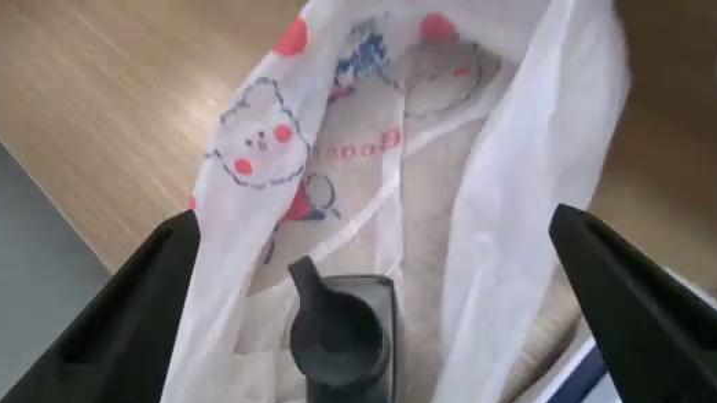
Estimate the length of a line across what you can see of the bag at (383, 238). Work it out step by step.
True size ≈ 17.7 cm
Edges: (195, 208), (554, 266)
Apparent size = sqrt((554 - 195)^2 + (266 - 208)^2) = 364 px
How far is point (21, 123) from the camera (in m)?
0.393
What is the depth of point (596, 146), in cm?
22.2
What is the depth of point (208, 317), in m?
0.208
